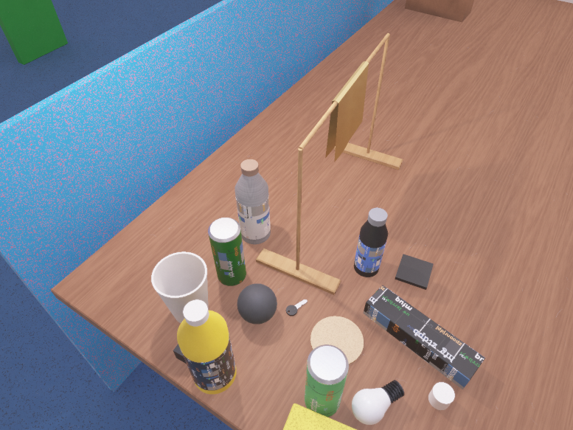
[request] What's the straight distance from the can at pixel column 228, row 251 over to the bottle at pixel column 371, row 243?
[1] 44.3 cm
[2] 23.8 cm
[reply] 2
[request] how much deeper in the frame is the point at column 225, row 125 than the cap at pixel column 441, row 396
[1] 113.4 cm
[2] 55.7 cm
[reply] 2
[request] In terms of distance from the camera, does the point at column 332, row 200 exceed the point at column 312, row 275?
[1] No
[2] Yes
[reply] 2
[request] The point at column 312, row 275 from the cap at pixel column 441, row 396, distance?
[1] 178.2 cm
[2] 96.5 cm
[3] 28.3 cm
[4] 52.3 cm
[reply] 3
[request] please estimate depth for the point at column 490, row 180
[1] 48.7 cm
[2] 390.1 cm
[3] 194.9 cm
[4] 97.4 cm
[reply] 4
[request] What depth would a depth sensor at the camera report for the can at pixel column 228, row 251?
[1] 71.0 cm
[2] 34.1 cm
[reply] 1
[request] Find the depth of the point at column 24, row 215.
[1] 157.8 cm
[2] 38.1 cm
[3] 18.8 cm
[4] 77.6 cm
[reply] 4
